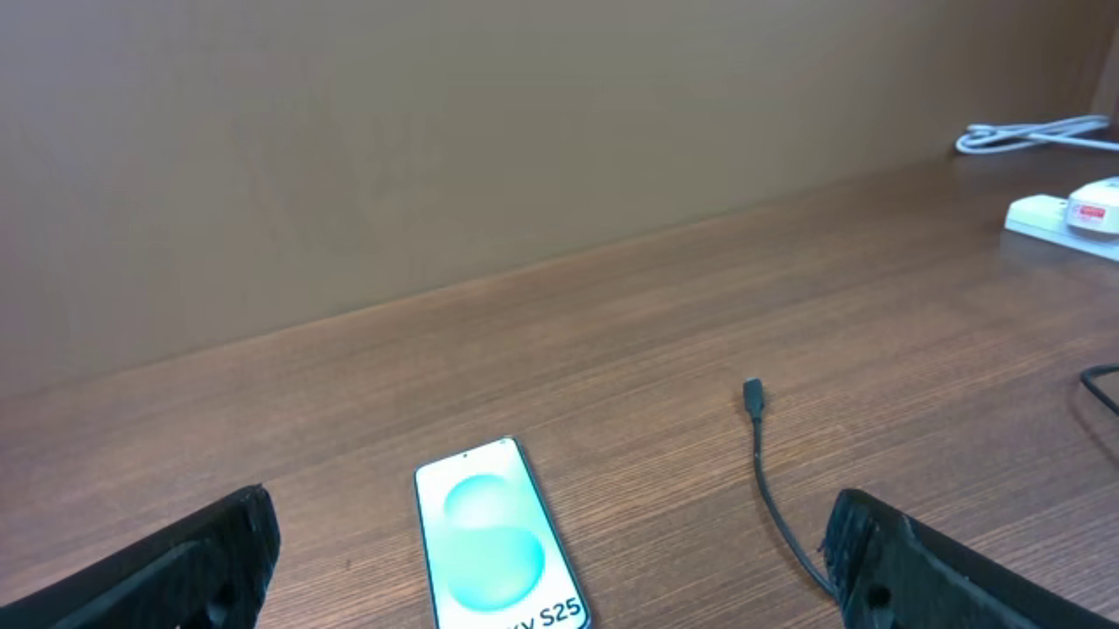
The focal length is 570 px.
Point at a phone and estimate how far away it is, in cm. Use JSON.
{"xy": [502, 584], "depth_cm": 28.0}
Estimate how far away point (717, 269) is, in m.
0.57
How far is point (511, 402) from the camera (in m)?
0.42
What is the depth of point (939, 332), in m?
0.42
